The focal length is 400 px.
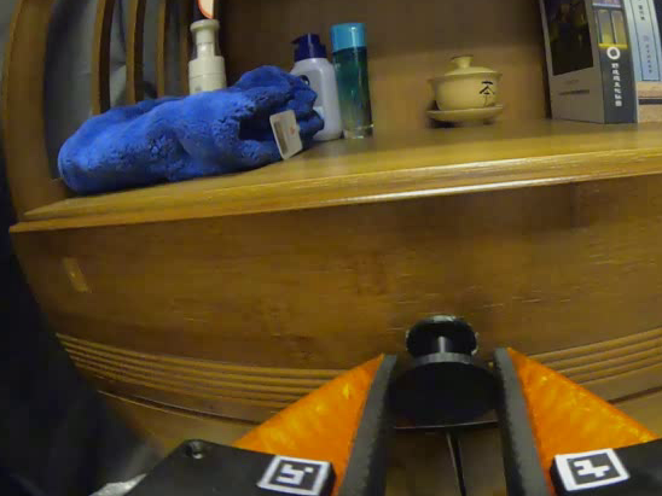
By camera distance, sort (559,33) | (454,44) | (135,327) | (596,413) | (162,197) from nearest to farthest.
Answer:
(596,413), (162,197), (135,327), (559,33), (454,44)

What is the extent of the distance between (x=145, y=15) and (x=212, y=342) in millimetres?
382

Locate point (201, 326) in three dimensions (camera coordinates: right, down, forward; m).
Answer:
(-0.075, 0.051, 0.211)

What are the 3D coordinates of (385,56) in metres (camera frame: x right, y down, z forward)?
(0.060, -0.292, 0.468)

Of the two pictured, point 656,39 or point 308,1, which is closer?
point 656,39

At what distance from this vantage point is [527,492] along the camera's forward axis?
6.1 centimetres

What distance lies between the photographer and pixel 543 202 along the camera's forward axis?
14.1 cm

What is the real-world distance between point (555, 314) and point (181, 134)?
0.236 m

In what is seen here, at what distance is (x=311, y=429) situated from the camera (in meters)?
0.104

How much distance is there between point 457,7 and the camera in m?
0.415

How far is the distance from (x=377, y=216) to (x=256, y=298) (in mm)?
78

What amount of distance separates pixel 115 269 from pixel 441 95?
375 mm

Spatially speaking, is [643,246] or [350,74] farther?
[350,74]

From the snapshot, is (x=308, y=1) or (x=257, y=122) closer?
(x=257, y=122)

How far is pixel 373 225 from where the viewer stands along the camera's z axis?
0.163m

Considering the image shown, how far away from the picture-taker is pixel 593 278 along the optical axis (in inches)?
5.82

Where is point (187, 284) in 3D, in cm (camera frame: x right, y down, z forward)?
(-7.8, 2.3, 20.3)

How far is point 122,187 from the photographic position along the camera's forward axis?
0.834 ft

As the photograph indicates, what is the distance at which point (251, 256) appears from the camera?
185mm

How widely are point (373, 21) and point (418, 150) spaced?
0.360 meters

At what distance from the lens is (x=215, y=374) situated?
0.222 metres

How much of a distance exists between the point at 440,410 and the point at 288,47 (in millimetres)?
543

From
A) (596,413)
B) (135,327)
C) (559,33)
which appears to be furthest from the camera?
(559,33)
